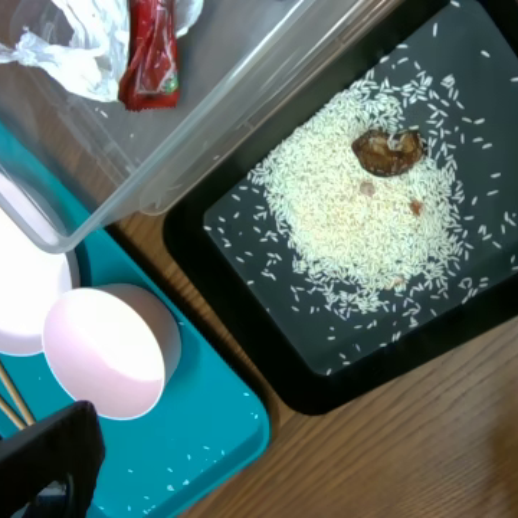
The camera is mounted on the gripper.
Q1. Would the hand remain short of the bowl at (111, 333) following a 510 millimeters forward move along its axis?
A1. No.

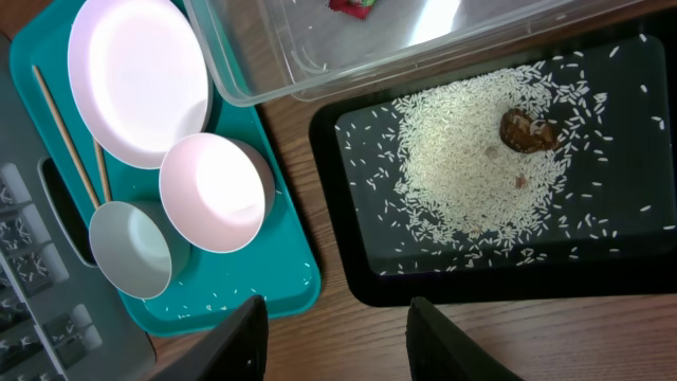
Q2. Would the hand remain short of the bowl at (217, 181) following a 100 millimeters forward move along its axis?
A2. Yes.

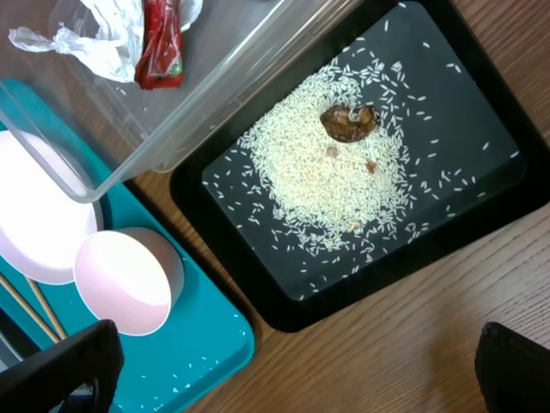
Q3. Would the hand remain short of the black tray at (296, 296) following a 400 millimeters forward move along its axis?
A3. No.

